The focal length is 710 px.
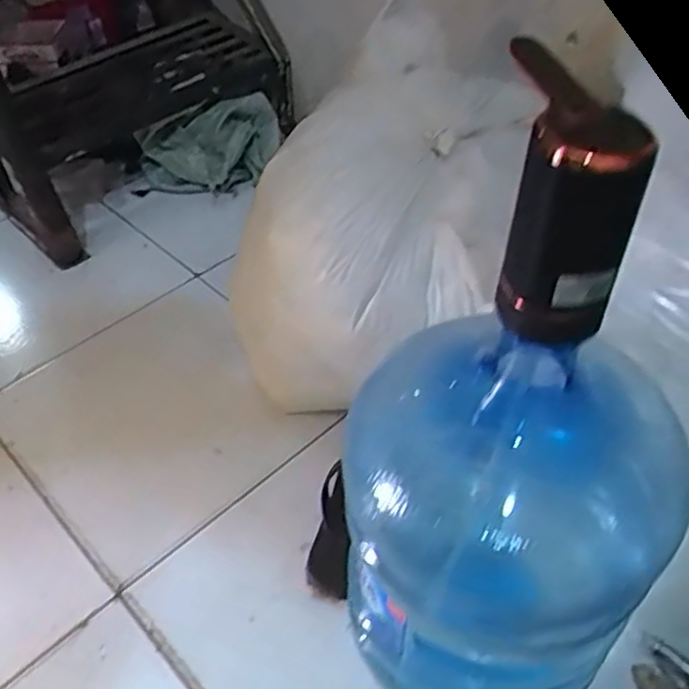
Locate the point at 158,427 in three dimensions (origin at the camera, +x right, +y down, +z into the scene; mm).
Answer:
(-363, 162, 1380)

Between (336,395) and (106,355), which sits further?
(106,355)

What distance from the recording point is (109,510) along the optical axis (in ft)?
3.538

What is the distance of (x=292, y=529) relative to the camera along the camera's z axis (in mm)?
874

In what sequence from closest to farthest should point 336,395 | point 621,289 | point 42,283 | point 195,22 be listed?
point 621,289
point 336,395
point 42,283
point 195,22

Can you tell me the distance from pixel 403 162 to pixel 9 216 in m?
0.846

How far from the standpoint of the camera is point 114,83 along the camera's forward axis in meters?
1.389

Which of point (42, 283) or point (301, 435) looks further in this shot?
point (42, 283)

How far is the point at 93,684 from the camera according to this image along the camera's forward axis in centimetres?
75.5

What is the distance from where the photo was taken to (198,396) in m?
1.313

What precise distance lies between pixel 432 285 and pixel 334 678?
43.6cm

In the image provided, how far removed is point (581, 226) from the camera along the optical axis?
378mm

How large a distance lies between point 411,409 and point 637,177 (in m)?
0.418

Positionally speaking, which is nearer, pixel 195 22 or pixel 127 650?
pixel 127 650

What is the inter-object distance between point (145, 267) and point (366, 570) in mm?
837

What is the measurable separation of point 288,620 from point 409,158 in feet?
1.803

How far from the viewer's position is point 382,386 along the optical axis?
30.55 inches

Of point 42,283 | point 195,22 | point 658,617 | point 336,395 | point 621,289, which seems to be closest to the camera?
point 621,289

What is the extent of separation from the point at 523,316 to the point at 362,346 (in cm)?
33.4

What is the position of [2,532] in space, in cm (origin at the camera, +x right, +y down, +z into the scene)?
(-42.9, 23.6, 88.9)

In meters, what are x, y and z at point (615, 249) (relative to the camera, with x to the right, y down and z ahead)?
(0.147, -0.052, 0.385)

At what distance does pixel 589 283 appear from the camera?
1.312 ft

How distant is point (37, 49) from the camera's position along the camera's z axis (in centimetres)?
132.7
